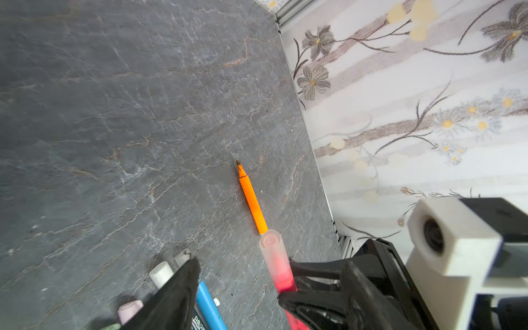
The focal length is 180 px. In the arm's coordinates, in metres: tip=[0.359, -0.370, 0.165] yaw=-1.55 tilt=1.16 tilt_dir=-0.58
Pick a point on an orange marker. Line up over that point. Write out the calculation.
Orange marker: pixel (244, 179)
Spot straight below the gripper: (145, 259)
Offset right in the image ≈ 0.111 m
Offset up in the image ≈ 0.099 m
Image right, in the arm's axes = (cos(yaw), sin(yaw)) = (cos(-1.55), sin(-1.55)) = (0.021, -1.000)
Image up, in the arm's axes = (-sin(yaw), cos(yaw)) = (1.000, 0.021)
Move = offset right · image right + offset up · image up = 0.111 · (0.021, -1.000) + 0.099 · (1.000, 0.021) = (0.101, -0.109) m
Goal = tip + move = (0.359, -0.370) + (0.101, -0.109) = (0.460, -0.479) m
Distance to move = √(0.101² + (-0.109)²) = 0.149 m
Lined up before the move (within 0.02 m)? 0.149 ≥ 0.02, so no
